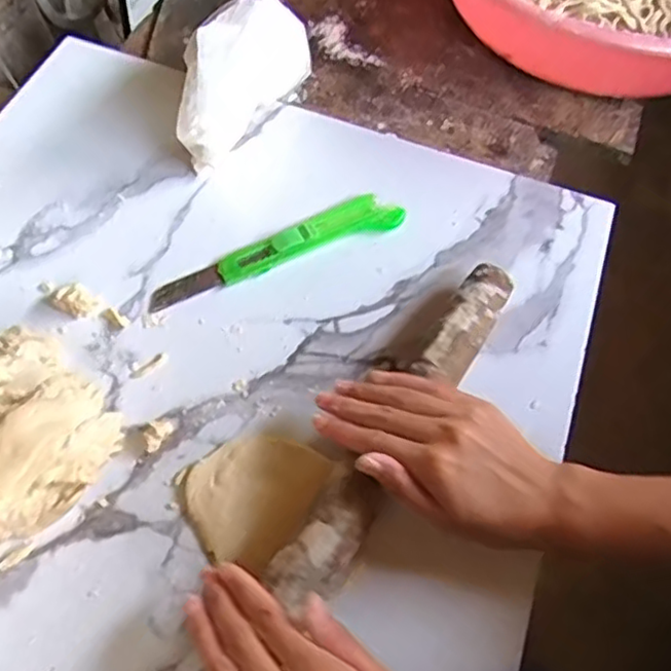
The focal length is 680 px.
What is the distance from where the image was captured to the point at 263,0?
51.4 centimetres

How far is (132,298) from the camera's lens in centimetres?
49.3

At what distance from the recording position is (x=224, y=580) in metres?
0.38

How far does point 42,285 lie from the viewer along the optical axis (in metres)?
0.50

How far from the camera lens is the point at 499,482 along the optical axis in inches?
14.76

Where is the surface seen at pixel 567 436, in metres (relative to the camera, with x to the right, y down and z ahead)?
(0.157, 0.067, 0.450)

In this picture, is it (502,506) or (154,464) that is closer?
(502,506)

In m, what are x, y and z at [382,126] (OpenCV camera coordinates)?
(0.041, -0.182, 0.576)

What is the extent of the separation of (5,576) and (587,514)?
1.081 ft

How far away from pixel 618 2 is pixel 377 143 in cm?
29.8

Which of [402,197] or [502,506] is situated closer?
[502,506]

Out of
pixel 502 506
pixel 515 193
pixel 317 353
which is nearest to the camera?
pixel 502 506

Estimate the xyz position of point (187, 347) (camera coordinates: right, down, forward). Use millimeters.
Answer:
(-99, 7, 479)

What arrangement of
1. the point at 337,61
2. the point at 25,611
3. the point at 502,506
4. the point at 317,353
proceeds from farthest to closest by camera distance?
the point at 337,61, the point at 317,353, the point at 25,611, the point at 502,506

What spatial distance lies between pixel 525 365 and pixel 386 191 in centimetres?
17.1

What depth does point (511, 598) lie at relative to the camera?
0.41m

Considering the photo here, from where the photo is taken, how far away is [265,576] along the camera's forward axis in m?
0.38

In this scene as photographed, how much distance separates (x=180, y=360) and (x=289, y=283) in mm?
91

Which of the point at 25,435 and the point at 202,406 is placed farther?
the point at 202,406

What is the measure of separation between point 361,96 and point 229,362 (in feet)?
0.90

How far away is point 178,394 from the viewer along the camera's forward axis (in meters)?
0.47

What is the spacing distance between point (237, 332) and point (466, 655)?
0.25 metres

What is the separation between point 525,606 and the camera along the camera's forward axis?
16.02 inches
